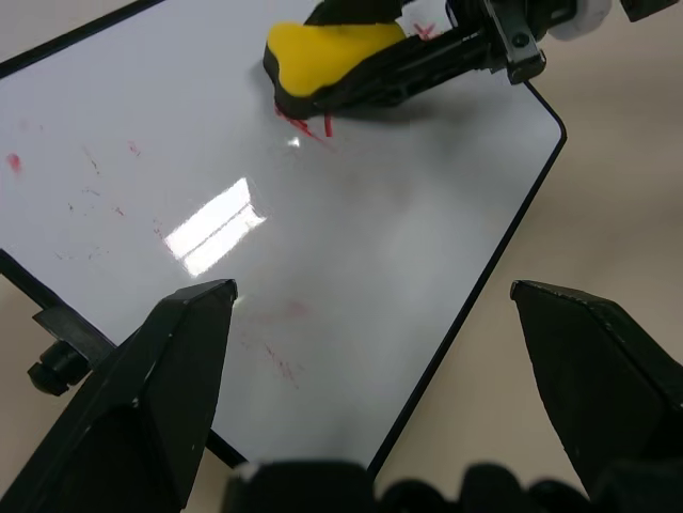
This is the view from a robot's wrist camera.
estimated 3D distance, the surface at (288, 181) to the surface at (361, 259): 4 cm
estimated 3D distance, the surface at (308, 90) to the surface at (391, 425): 13 cm
estimated 3D distance, the surface at (200, 312) to the surface at (154, 401): 2 cm
the surface at (391, 425) depth from viewpoint: 15 cm
